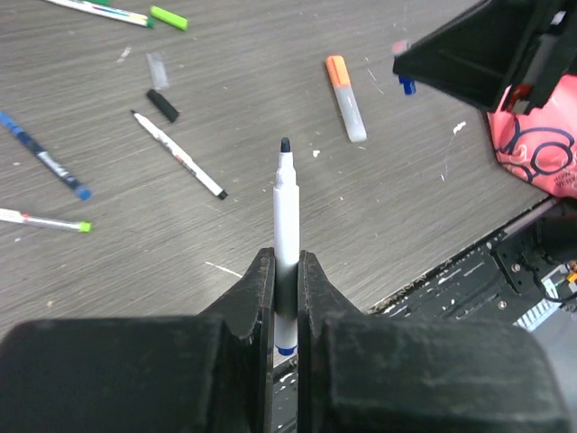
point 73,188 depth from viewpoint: 13.2 in.
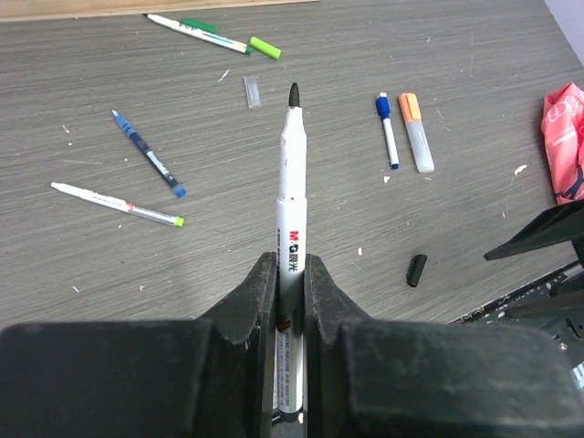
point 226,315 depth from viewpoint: 3.3 in.
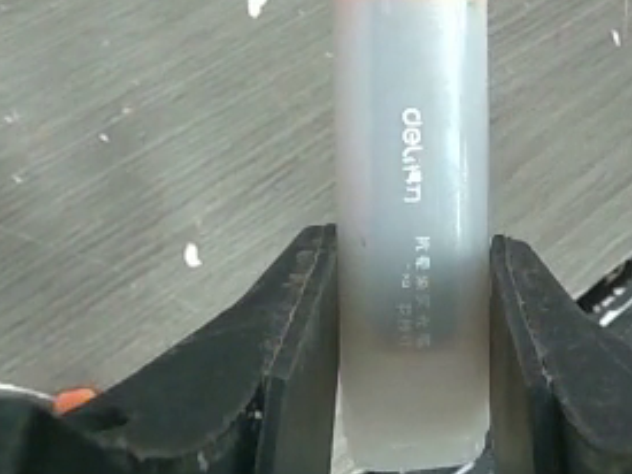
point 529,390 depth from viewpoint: 3.3 in.
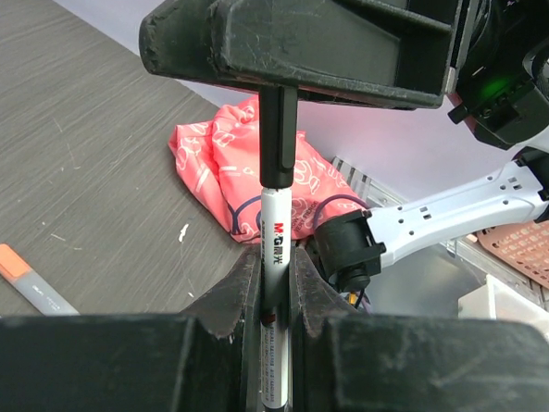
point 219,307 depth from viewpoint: 3.3 in.
